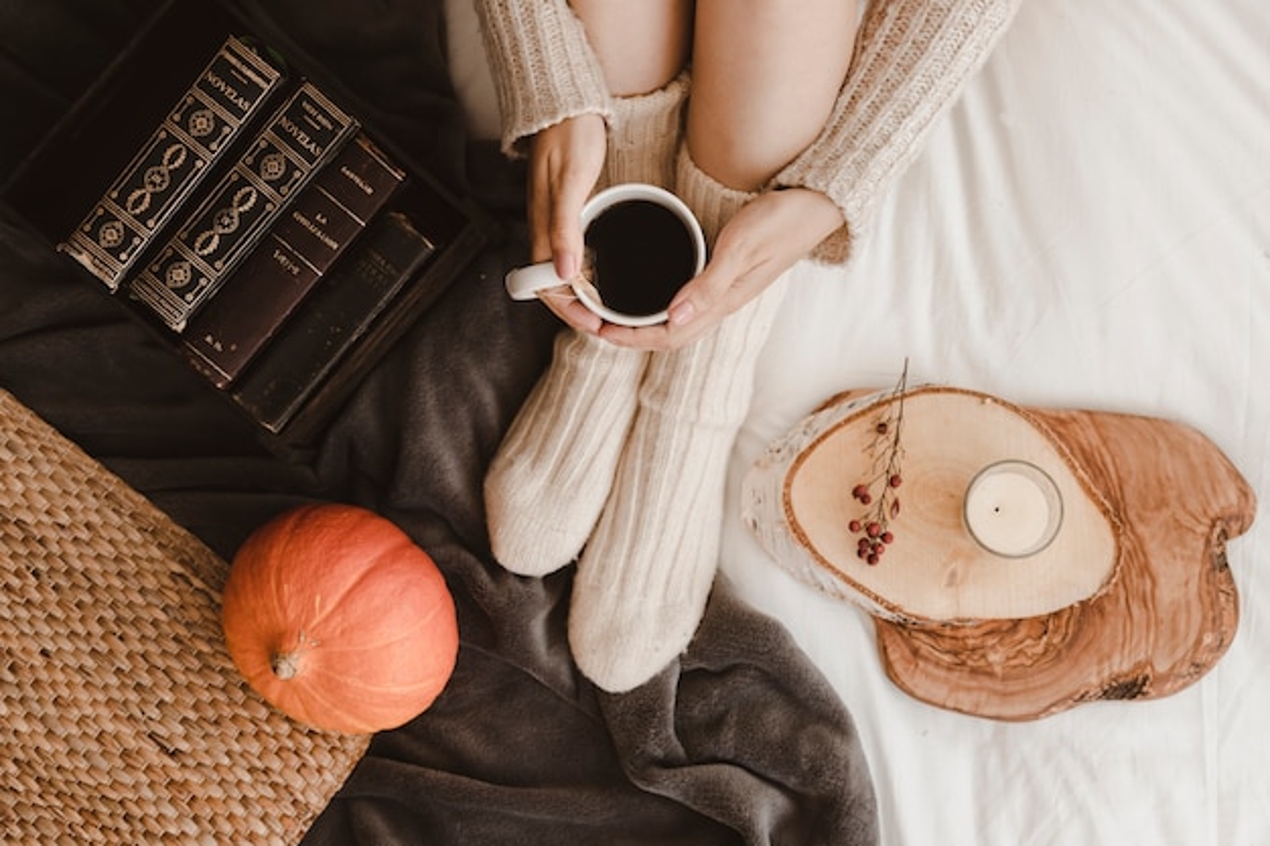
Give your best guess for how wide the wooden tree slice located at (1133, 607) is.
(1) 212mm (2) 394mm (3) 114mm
(1)
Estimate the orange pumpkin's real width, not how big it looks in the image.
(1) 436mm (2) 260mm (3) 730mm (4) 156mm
(4)
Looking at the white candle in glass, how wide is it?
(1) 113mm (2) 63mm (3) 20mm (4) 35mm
(2)
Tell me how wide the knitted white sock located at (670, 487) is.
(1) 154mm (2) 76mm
(2)
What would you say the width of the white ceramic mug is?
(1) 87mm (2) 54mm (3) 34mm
(1)
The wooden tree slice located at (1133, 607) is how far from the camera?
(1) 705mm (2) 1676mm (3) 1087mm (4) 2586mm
(3)
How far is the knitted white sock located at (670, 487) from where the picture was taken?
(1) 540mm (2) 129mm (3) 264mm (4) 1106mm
(4)
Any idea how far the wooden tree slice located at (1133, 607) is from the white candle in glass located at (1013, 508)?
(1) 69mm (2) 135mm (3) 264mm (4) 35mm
(2)
